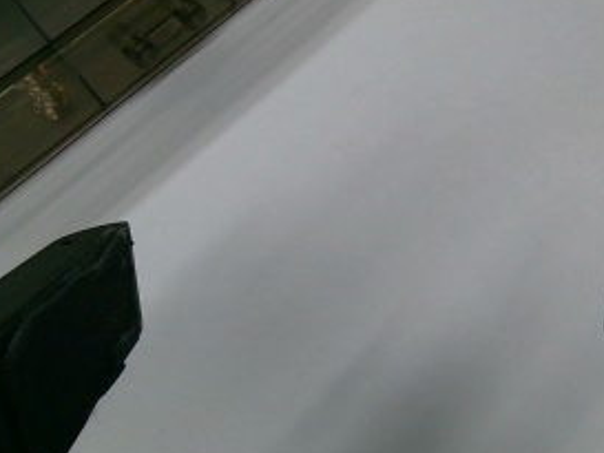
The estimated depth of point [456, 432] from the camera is 0.13 meters.
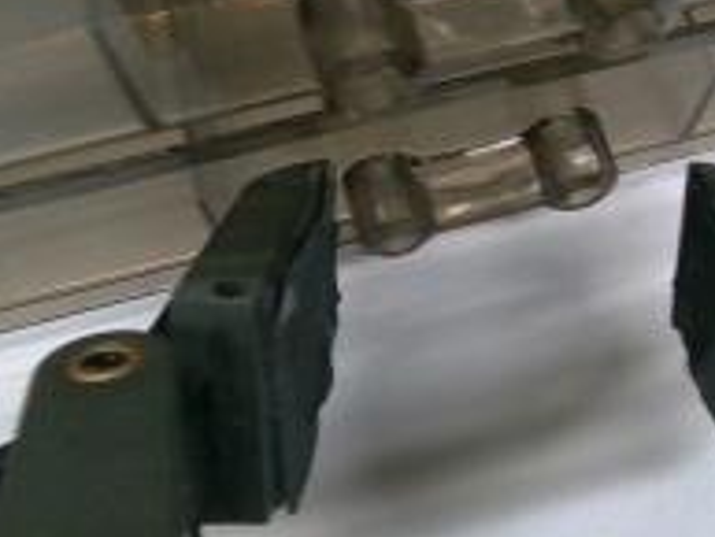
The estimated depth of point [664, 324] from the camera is 0.11 meters.
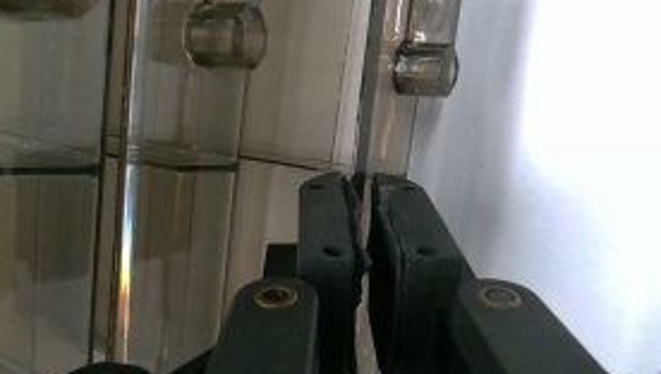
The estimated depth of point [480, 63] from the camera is 0.12 meters.
